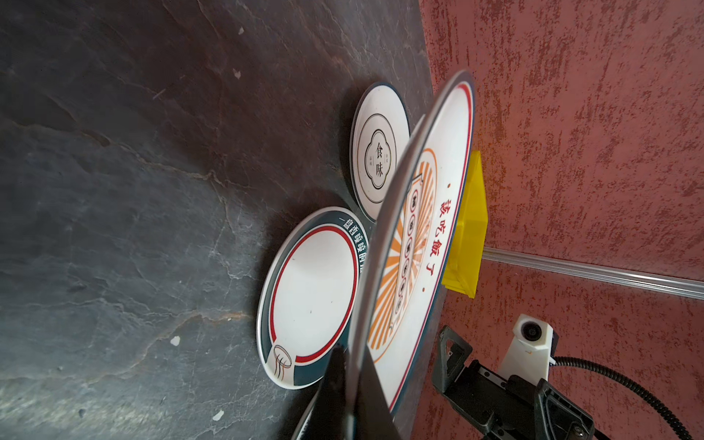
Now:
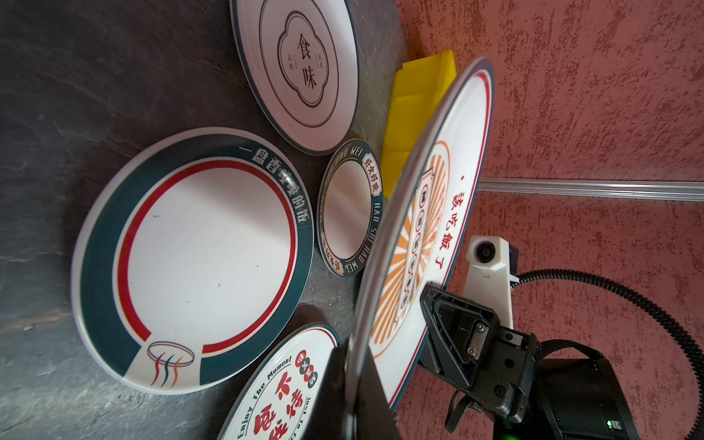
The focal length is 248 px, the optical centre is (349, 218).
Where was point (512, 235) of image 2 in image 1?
[528, 309]
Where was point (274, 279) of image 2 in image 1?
[338, 315]
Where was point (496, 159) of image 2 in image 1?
[513, 235]
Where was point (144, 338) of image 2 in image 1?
[273, 340]
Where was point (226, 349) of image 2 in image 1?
[306, 363]
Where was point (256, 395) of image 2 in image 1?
hidden
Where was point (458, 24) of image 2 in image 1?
[484, 129]
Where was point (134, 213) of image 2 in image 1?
[287, 257]
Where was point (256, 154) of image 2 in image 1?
[346, 222]
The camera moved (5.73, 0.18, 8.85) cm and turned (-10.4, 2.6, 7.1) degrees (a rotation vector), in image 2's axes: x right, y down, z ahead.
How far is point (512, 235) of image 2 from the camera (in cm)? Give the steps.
Same point in image 1: (528, 309)
Lens distortion: small
With the camera's turn undone = (528, 309) rotated by (10.4, -2.6, -7.1) degrees = (511, 239)
Shift in y = 239 - 235 = 4 px, too small to triangulate
Depth by eye: about 78.1 cm
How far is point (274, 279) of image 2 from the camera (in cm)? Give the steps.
Same point in image 1: (338, 315)
Lens distortion: small
With the camera's turn undone = (338, 315) rotated by (10.4, -2.6, -7.1) degrees = (336, 268)
Shift in x = 336 - 274 = 62 px
Pixels from centre = 336 - 349 = -13 px
Depth = (focal length * move right - pixels from centre * move ahead) / shift = (248 * 5.73 - (-13) * 8.85) / 62 = (1421.04 - (-115.05)) / 62 = 1536.09 / 62 = 24.8 cm
